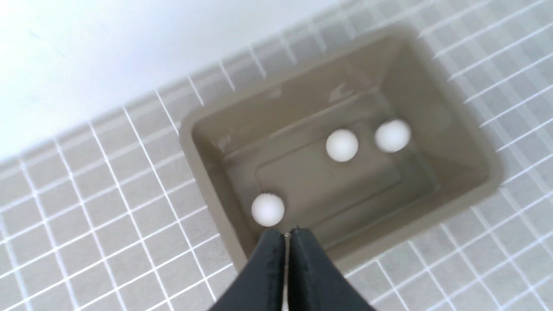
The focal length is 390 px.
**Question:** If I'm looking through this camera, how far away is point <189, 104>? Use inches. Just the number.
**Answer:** 21.6

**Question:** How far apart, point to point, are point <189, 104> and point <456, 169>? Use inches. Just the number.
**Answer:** 14.2

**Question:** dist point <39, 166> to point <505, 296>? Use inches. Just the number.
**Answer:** 24.0

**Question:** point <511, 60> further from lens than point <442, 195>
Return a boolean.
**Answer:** true

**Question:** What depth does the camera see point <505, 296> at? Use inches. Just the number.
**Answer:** 18.6

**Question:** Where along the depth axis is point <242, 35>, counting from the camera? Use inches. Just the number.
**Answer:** 20.8

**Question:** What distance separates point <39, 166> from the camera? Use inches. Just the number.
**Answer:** 20.4

